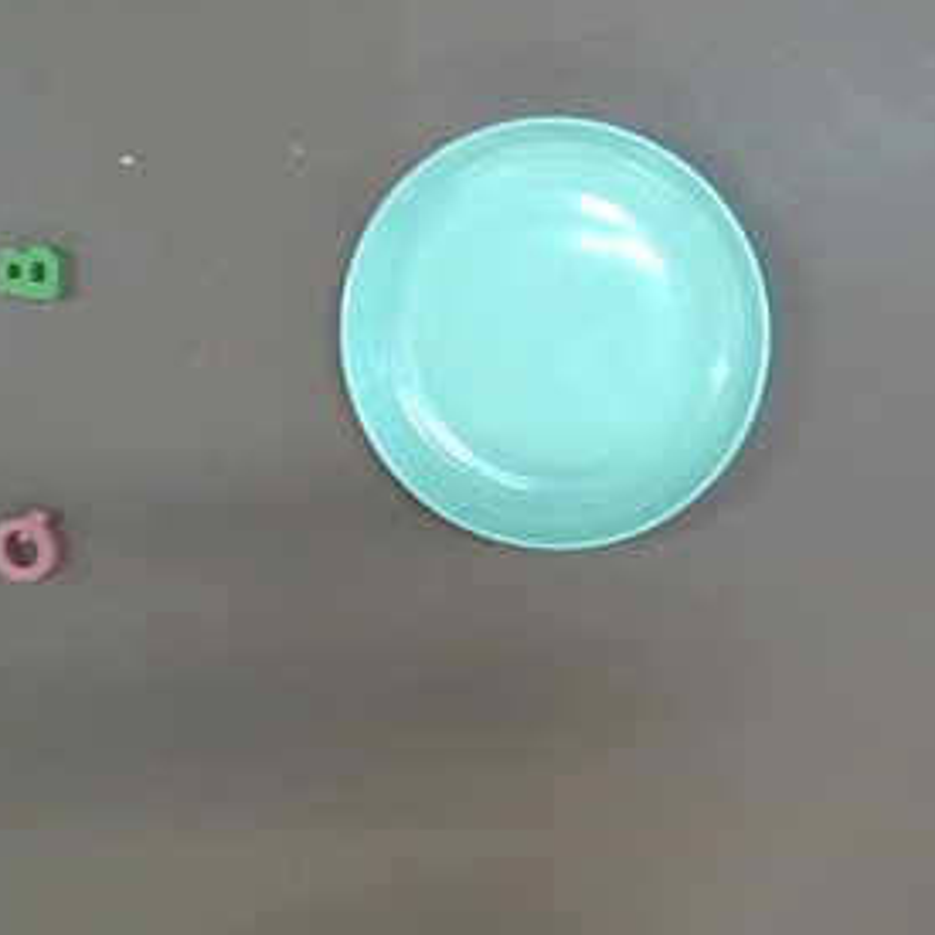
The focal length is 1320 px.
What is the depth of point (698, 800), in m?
0.68
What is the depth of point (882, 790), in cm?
67.2
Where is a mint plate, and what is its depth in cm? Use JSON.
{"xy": [552, 328], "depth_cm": 62.6}
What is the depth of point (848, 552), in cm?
64.9
